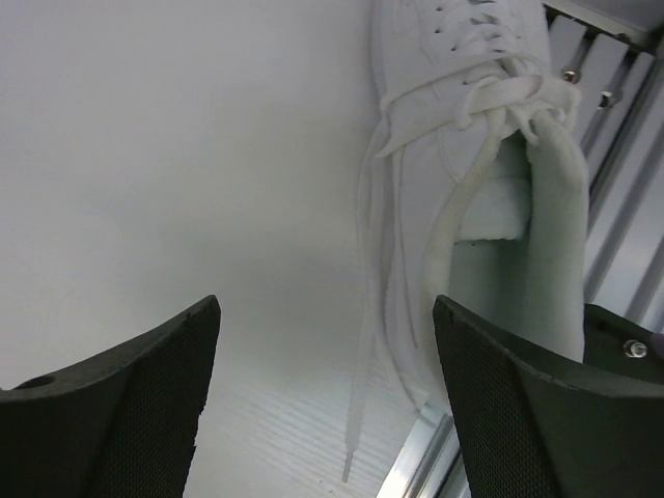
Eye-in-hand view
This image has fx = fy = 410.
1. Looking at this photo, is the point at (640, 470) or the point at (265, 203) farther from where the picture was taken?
The point at (265, 203).
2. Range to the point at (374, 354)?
24.7 cm.
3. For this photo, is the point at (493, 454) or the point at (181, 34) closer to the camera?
The point at (493, 454).
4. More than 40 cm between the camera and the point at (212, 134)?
No.
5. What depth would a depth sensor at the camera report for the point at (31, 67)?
26.9 cm.
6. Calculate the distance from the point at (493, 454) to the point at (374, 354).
15.1 cm.
